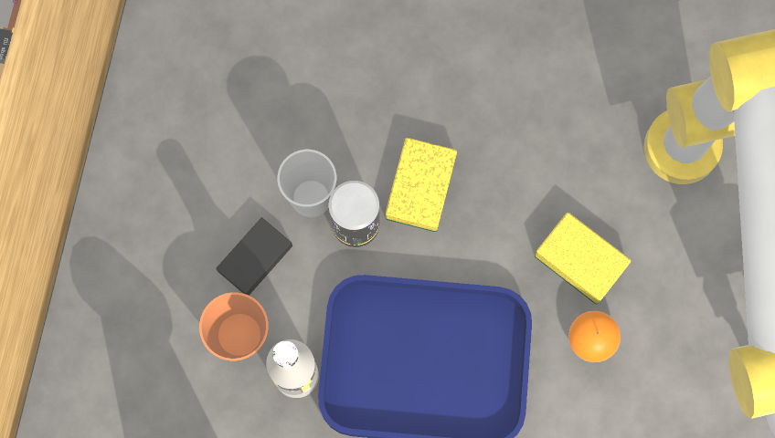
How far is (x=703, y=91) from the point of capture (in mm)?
1793

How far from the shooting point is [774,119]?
1.626 m

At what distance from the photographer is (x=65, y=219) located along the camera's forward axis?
2065 millimetres

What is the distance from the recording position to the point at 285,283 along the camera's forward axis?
2.027 m

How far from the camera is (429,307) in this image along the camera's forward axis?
201.7cm

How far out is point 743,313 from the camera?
6.623 feet

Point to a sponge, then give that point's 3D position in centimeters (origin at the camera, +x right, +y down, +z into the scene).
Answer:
(582,258), at (26.2, 5.3, 199.6)

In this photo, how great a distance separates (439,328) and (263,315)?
0.798 feet

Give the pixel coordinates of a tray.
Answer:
(424, 359)

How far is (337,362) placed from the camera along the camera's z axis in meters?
2.000

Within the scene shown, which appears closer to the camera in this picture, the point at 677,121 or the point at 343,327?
the point at 677,121

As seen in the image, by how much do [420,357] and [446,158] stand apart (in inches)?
10.78

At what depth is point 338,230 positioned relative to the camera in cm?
196.2

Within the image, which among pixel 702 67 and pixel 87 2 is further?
pixel 702 67

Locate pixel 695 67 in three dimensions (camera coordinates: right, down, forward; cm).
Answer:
(43.5, -21.3, 209.5)

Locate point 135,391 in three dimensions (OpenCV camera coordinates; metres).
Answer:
(-0.338, 0.233, 1.995)

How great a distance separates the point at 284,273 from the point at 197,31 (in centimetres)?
37.2

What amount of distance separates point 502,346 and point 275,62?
0.511 metres

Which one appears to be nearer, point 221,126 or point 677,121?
point 677,121
